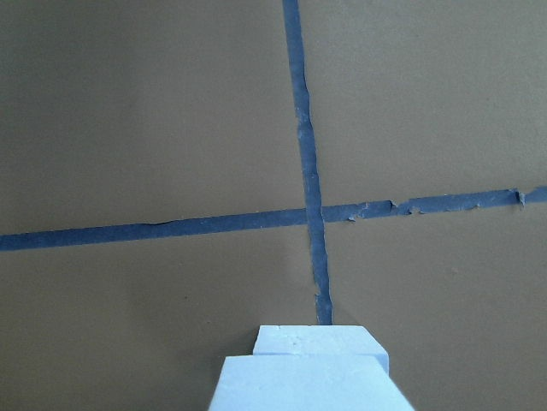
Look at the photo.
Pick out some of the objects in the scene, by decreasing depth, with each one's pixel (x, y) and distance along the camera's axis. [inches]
1. blue tape strip: [296, 50]; 9.9 in
2. blue tape strip: [508, 197]; 9.7 in
3. blue tape strip: [294, 217]; 9.6 in

